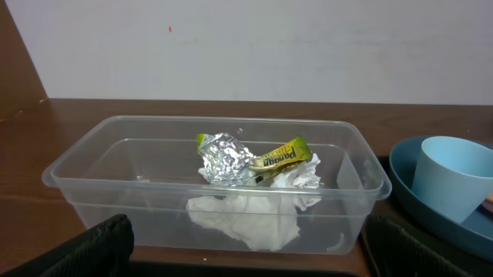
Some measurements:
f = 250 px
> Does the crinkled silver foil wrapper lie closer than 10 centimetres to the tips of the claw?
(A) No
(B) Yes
A
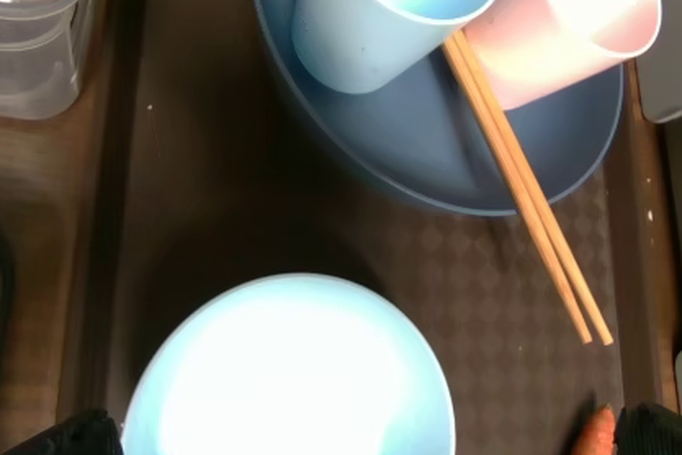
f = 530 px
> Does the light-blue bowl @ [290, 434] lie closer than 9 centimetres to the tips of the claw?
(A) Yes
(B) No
B
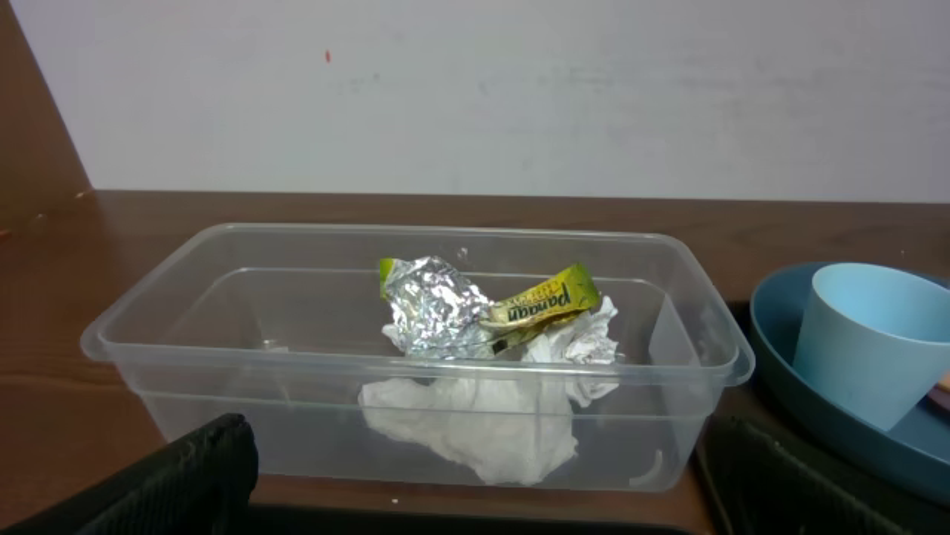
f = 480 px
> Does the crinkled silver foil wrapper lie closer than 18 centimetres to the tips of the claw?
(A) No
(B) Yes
A
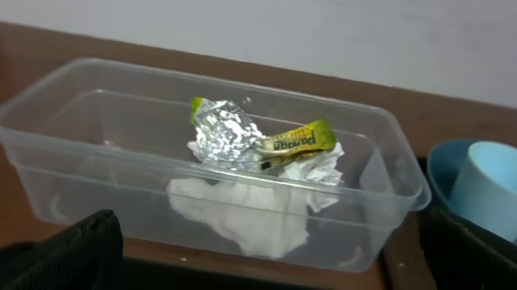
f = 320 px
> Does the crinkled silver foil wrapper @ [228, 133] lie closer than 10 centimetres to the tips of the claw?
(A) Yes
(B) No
B
